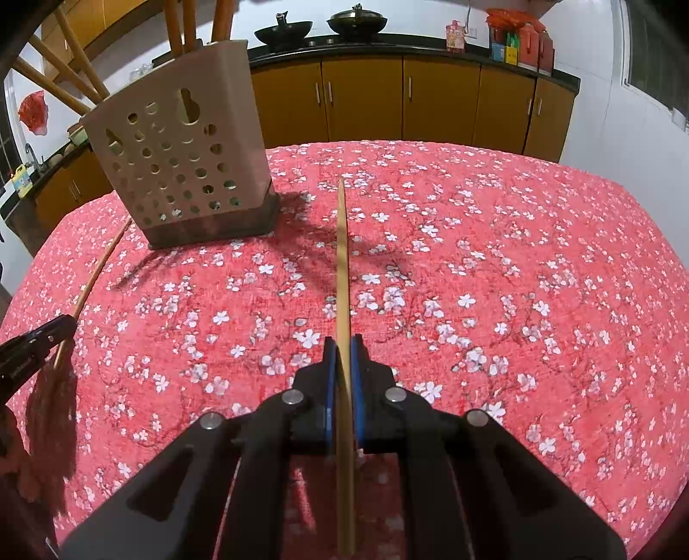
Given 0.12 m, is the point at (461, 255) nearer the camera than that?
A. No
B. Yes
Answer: A.
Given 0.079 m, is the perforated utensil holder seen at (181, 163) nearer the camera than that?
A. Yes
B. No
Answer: B.
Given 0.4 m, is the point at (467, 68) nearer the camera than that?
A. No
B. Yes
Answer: A.
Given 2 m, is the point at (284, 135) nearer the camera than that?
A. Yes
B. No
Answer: A.
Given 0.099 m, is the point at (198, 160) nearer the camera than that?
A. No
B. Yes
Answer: A.
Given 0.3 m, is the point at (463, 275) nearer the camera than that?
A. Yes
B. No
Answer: A.
